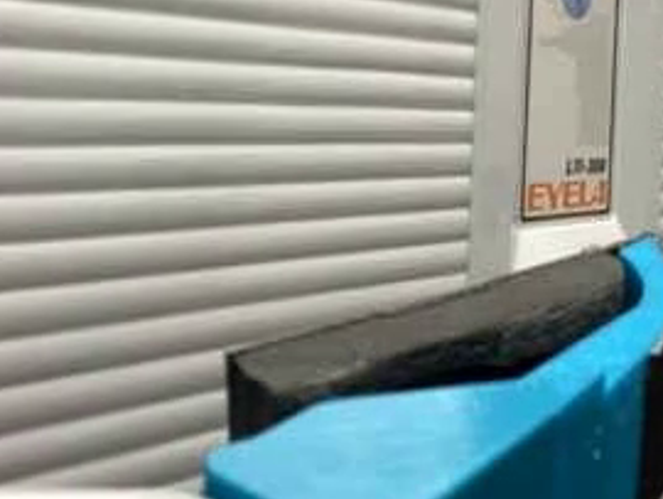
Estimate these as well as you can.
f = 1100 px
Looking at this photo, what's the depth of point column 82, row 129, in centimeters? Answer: 18.3 centimeters
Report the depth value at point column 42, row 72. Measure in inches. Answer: 7.0 inches
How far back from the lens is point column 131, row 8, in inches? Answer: 7.3 inches
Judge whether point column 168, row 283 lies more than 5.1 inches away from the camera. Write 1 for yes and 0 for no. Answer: 1
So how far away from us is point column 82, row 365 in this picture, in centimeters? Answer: 19.0 centimeters
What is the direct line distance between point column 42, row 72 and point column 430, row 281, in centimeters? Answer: 10.0 centimeters
